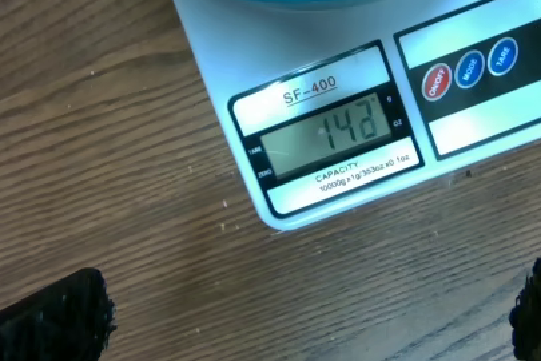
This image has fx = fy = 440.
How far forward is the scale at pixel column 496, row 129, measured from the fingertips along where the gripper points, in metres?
Close to 0.095 m.
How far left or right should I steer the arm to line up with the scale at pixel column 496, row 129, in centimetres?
Estimate: 7.4 cm right.
